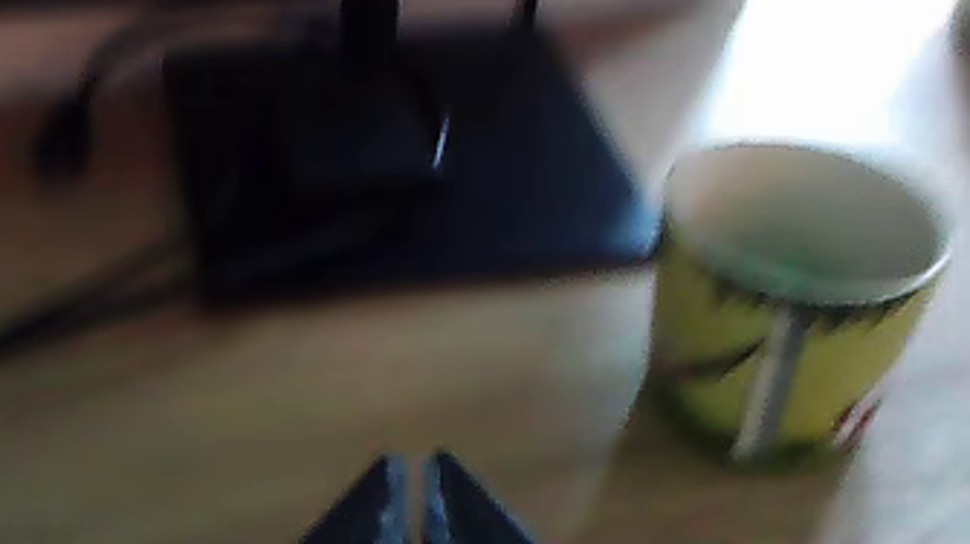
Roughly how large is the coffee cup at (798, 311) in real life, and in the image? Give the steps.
Real span ≈ 9.8 cm
Edge pixels: (786, 449), (814, 146)
Span in pixels = √((814 - 786)² + (449 - 146)²) = 304 px
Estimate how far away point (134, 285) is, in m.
0.48
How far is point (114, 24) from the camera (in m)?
0.62
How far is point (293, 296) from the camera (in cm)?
47.0
